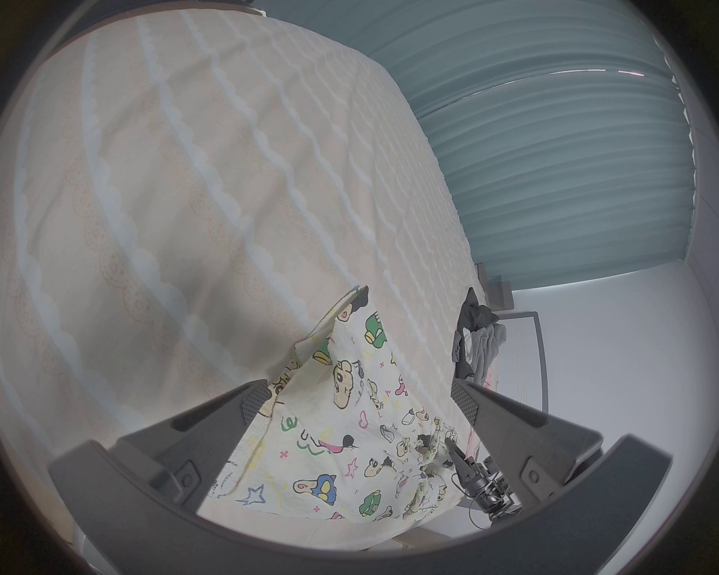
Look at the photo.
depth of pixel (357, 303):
8.5 inches
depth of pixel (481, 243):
56.5 inches
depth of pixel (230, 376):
4.7 inches
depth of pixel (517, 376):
41.3 inches
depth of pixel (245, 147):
5.7 inches
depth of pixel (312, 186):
8.2 inches
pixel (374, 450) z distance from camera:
7.4 inches
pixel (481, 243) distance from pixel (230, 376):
69.9 inches
